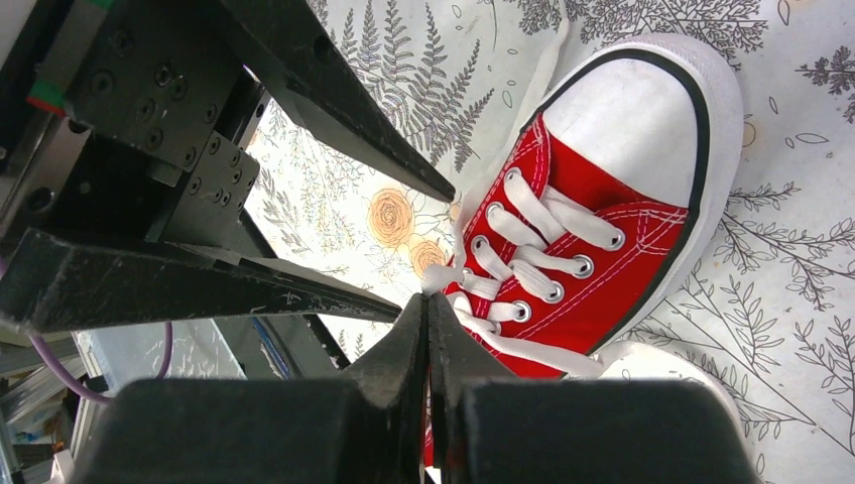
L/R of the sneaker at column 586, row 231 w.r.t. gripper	right
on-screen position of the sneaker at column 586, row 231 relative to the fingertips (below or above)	above
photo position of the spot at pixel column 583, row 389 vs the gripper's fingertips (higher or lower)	lower
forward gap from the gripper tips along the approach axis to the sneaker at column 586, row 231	0.031 metres
